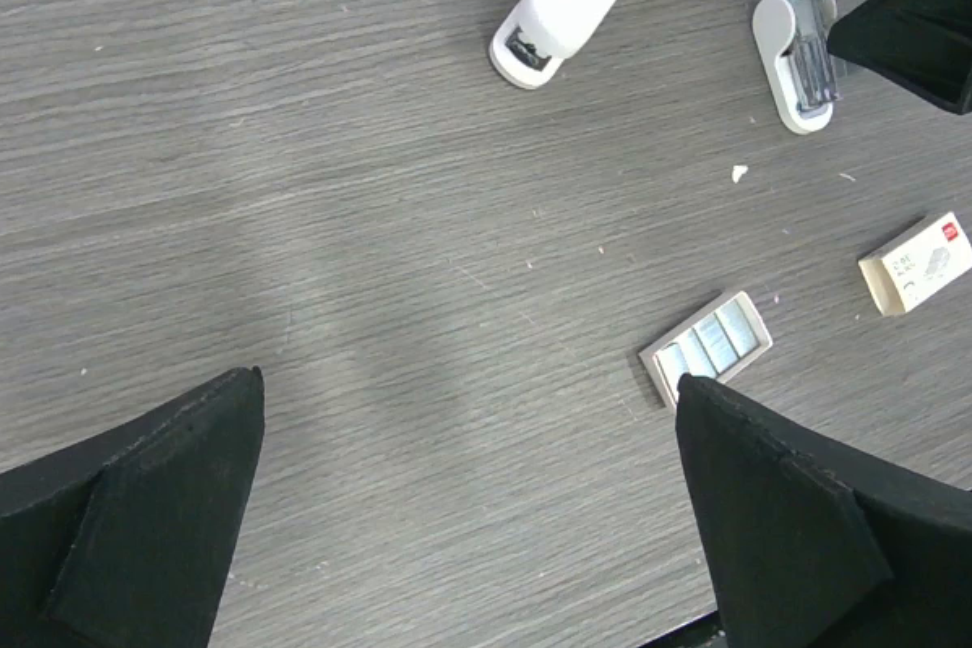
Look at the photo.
Query: How wide is the small white box @ (927,257) where the fingers would close on it?
Result: 0.034 meters
Query: Quick one: depth of the small white box @ (927,257)?
Options: 0.506 meters | 0.344 meters
Result: 0.344 meters
Query: How long is the small white box @ (927,257) please?
Options: 0.038 meters | 0.026 meters | 0.056 meters | 0.018 meters
Result: 0.056 meters
